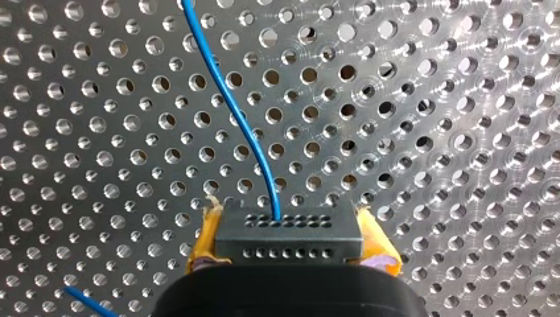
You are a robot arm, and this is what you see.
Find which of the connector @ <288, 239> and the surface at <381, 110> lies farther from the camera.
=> the surface at <381, 110>
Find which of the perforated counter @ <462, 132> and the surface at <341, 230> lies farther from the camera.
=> the perforated counter @ <462, 132>
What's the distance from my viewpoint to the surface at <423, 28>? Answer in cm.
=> 19.9 cm
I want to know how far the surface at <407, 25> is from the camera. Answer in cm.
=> 19.9 cm
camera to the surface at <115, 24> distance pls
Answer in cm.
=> 20.9 cm
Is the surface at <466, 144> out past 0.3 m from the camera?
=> no
